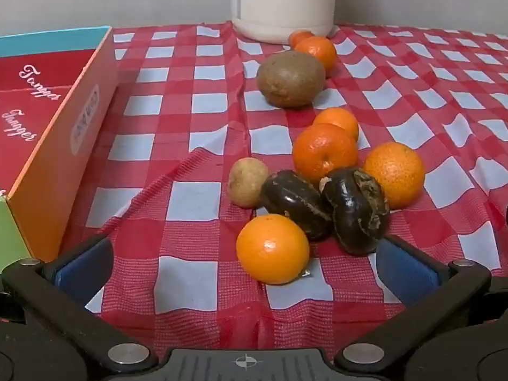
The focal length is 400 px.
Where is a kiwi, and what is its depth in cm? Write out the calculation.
Position in the image: (289, 79)
Edge pixels: (256, 78), (324, 78)
Size in pixels = 324 − 256 = 68 px
Real size ≈ 5.6 cm
Depth = focal length × real size / size in pixels = 400 × 5.6 / 68 = 32.9 cm
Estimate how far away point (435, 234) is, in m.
0.209
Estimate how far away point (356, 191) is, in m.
0.190
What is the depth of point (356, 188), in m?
0.191
